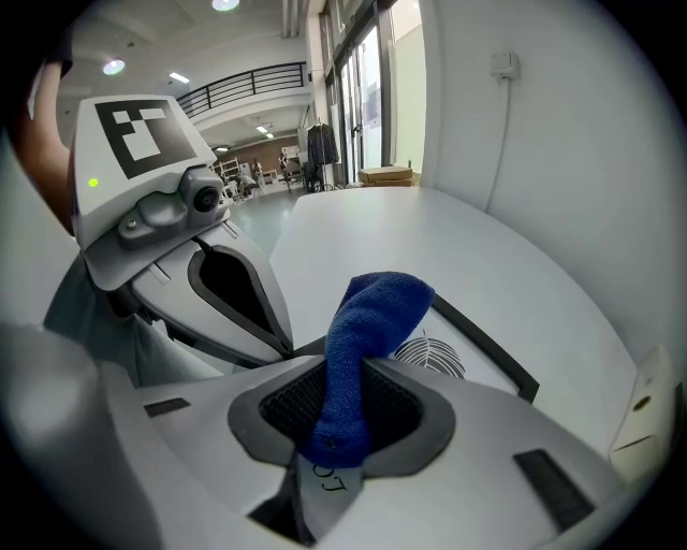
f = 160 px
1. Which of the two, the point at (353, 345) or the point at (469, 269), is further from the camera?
point at (469, 269)
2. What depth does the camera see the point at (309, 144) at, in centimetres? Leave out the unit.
241.8
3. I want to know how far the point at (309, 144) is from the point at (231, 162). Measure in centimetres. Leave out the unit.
307.1
